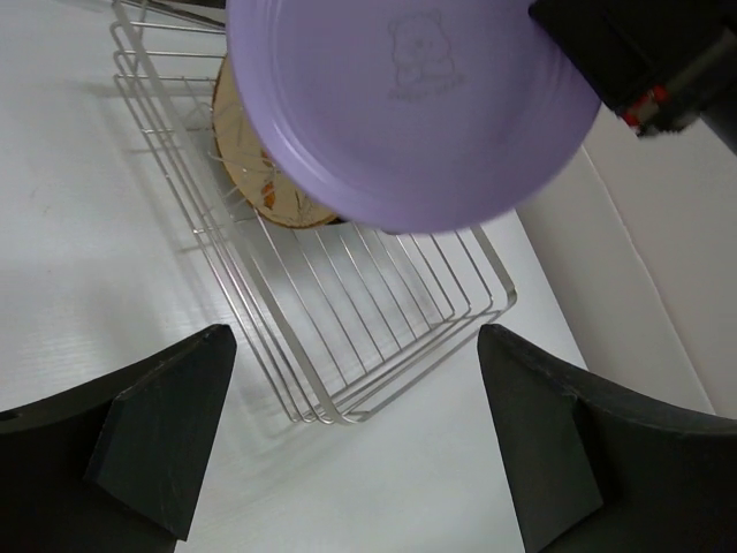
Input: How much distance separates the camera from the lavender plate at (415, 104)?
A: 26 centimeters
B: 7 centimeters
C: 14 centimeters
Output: A
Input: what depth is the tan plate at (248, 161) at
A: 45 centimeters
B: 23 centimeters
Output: A
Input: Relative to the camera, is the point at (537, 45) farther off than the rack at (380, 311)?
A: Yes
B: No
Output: B
